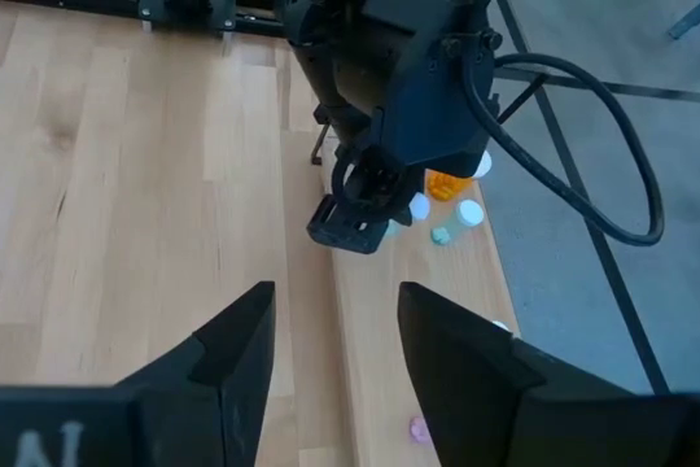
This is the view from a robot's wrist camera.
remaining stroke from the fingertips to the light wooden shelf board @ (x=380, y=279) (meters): 0.288
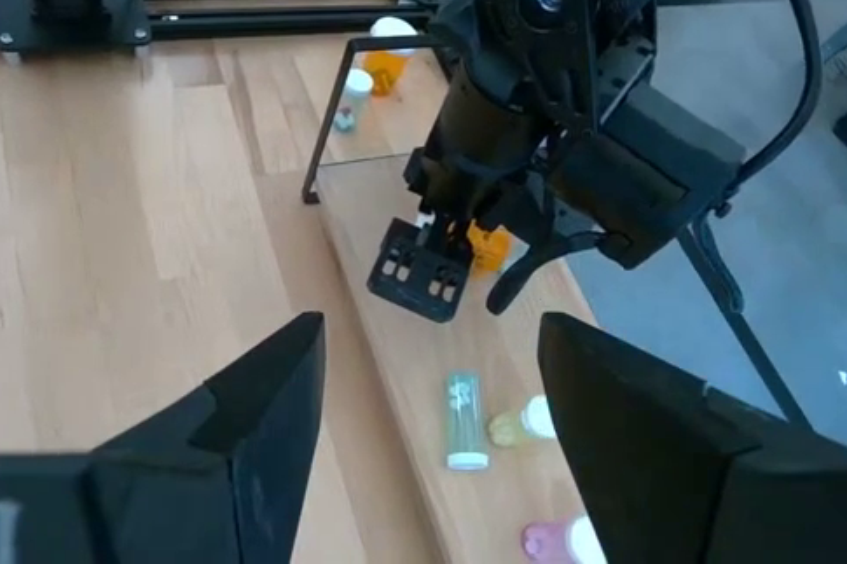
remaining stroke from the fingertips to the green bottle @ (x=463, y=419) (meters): 0.237
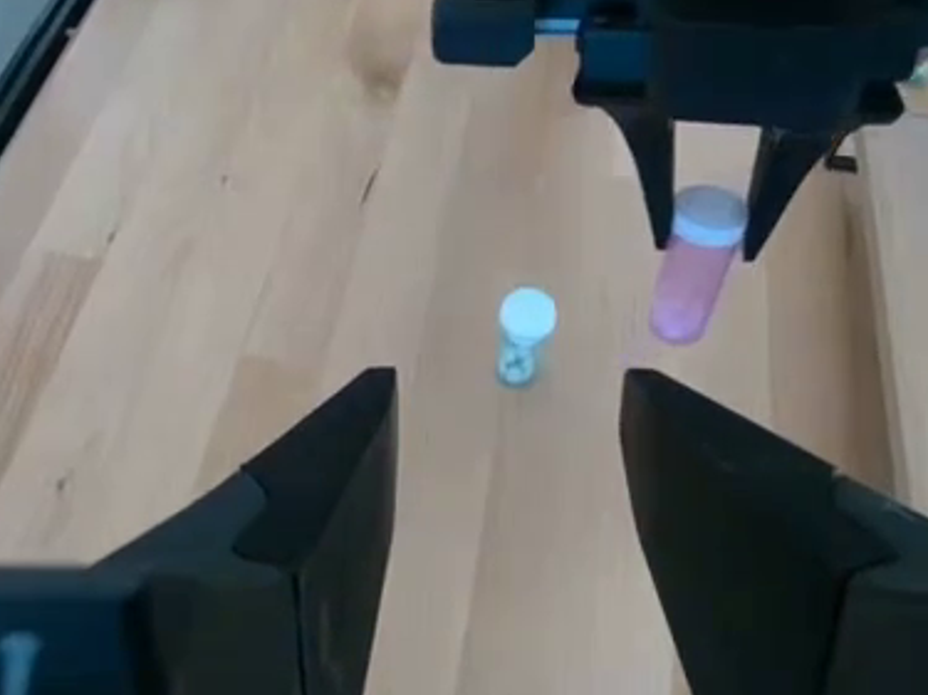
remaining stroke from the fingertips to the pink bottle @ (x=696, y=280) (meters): 0.173
